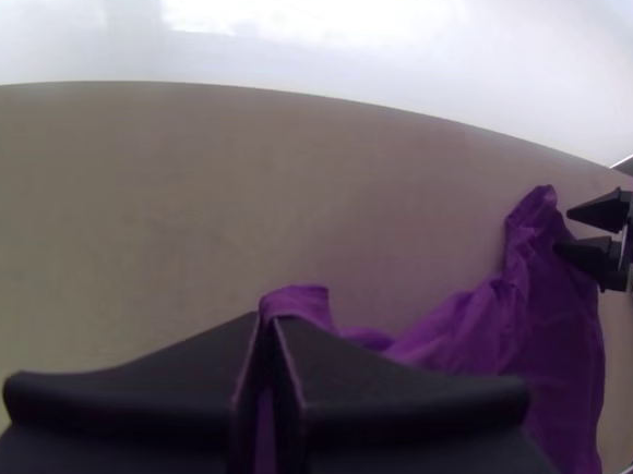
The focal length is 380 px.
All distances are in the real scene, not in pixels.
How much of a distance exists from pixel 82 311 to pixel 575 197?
0.594 metres

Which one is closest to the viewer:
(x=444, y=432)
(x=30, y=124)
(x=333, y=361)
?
(x=444, y=432)

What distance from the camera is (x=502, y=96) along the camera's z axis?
2.141 feet

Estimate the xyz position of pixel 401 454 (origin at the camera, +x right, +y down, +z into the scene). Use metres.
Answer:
(0.011, 0.027, 0.041)

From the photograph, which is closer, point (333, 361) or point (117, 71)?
point (333, 361)

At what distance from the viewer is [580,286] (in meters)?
0.385

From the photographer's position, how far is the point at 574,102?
0.671 meters

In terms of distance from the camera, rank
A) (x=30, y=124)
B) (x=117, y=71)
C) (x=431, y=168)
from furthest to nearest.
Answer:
1. (x=117, y=71)
2. (x=431, y=168)
3. (x=30, y=124)

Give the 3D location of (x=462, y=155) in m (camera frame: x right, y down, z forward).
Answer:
(0.163, -0.088, 0.388)

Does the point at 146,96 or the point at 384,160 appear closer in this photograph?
the point at 146,96

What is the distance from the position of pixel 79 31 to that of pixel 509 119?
808 millimetres

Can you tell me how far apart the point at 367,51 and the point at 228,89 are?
1.143 feet

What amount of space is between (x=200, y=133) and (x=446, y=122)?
266 millimetres

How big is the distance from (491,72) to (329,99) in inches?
18.30

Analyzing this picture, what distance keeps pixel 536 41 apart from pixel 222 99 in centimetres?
59.8

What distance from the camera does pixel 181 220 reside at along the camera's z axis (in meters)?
0.286

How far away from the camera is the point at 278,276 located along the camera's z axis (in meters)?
0.299

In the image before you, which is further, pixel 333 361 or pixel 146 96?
pixel 146 96

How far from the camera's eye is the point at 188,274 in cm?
27.8

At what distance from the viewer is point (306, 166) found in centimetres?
32.9

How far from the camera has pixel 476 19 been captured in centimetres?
50.7

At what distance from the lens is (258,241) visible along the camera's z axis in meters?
0.301

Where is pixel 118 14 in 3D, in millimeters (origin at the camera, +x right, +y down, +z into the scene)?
(-286, -337, 435)
